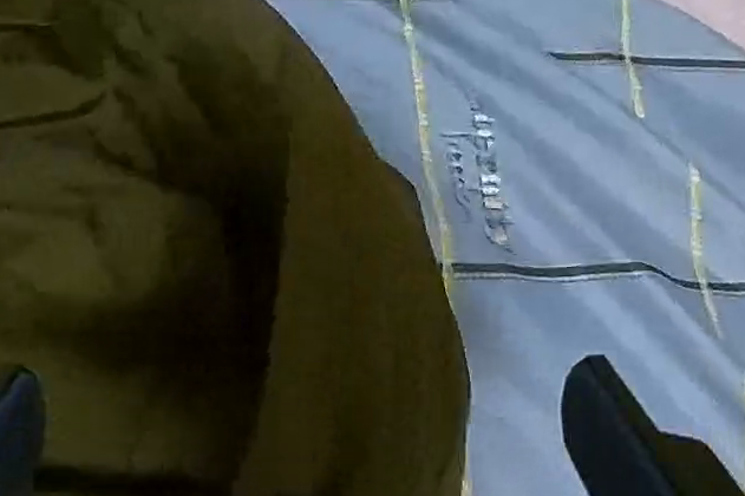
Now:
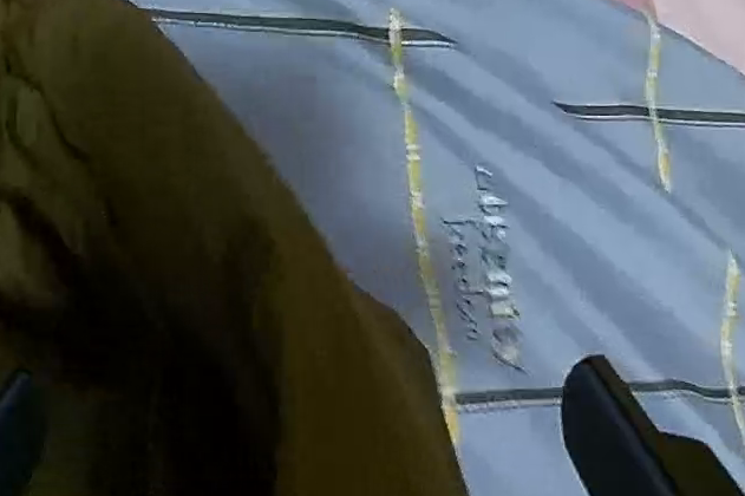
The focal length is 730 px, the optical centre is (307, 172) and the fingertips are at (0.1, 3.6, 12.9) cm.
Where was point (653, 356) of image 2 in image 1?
[625, 246]
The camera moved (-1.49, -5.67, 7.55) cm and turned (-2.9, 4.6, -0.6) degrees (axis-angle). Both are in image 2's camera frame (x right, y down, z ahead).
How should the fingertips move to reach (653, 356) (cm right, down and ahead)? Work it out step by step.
In image 1: (625, 246)
Lens distortion: too large to triangulate
Estimated depth ~ 28.1 cm
Right of the camera ~ 14.9 cm
Down from the camera ~ 7.9 cm
From the fingertips = (right, down, depth) - fingertips = (14.9, 7.9, 28.1) - (0.1, 3.6, 12.9) = (14.8, 4.3, 15.2) cm
Would closing now pinch that exact spot? no
